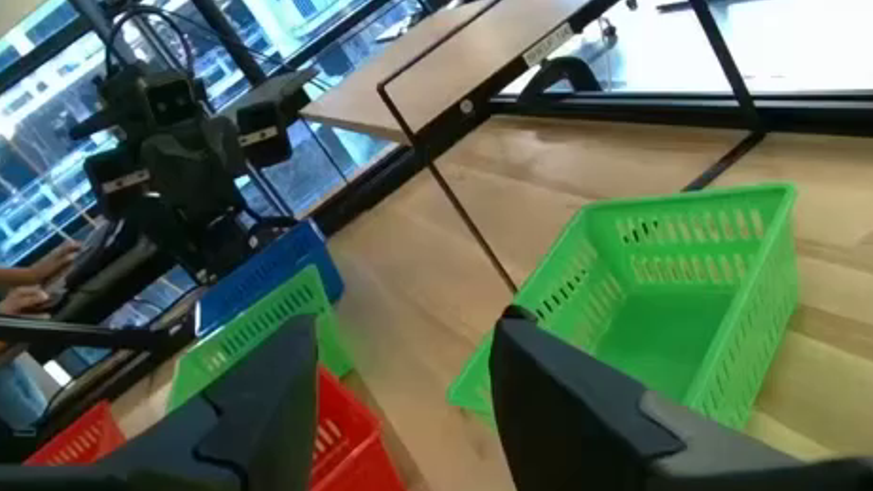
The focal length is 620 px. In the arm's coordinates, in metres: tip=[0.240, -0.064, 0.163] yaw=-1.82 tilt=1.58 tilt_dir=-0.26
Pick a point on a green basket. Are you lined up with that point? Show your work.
Green basket: at (661, 287)
Going straight down, the gripper lands: below the picture
Gap right in the picture ≈ 0.089 m
Gap up in the picture ≈ 0.219 m
Picture right, in the arm's axes = (cos(yaw), sin(yaw)) = (cos(-1.82), sin(-1.82)) = (-0.247, -0.969)
Picture up, in the arm's axes = (-sin(yaw), cos(yaw)) = (0.969, -0.247)
Move = gap right · picture right + gap up · picture up = 0.089 · (-0.247, -0.969) + 0.219 · (0.969, -0.247) = (0.190, -0.140) m
New position = tip + move = (0.240, -0.064) + (0.190, -0.140) = (0.430, -0.204) m
Length of the move = √(0.190² + (-0.140)²) = 0.236 m
Lined up (within 0.02 m)? 0.236 ≥ 0.02, so no
